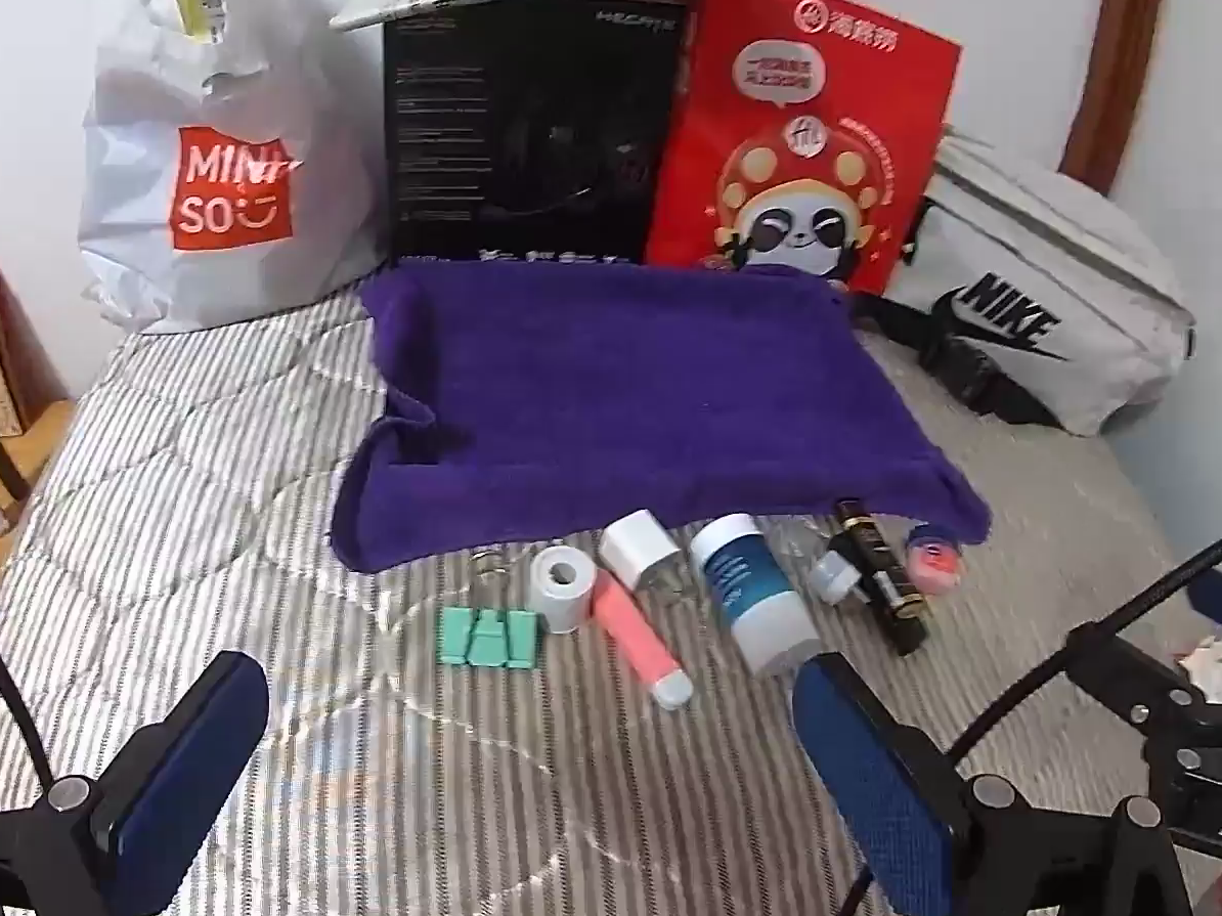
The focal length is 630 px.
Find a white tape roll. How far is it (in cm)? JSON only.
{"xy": [562, 572], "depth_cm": 28.3}
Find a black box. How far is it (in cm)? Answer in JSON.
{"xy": [522, 111], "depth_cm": 39.3}
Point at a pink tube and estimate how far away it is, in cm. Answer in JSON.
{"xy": [619, 614], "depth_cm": 28.2}
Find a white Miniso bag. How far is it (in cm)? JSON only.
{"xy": [226, 203], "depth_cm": 34.1}
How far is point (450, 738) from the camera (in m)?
0.247
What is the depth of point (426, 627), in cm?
28.3
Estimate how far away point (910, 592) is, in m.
0.283
